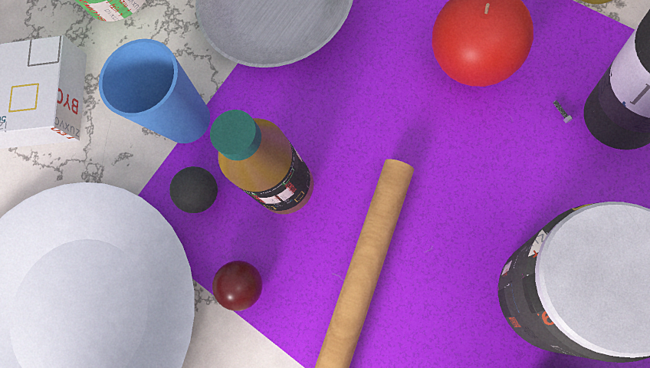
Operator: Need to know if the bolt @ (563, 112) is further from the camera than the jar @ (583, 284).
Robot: Yep
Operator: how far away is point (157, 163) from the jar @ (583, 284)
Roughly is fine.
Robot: Approx. 37cm
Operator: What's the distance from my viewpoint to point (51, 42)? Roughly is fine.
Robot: Approx. 51cm
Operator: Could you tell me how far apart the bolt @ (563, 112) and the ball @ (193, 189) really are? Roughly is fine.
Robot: Approx. 31cm
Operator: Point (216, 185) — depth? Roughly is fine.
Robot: Approx. 47cm
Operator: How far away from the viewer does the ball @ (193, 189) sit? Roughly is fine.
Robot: Approx. 45cm
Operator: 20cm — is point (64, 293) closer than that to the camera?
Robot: Nope
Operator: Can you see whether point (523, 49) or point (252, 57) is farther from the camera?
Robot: Point (252, 57)
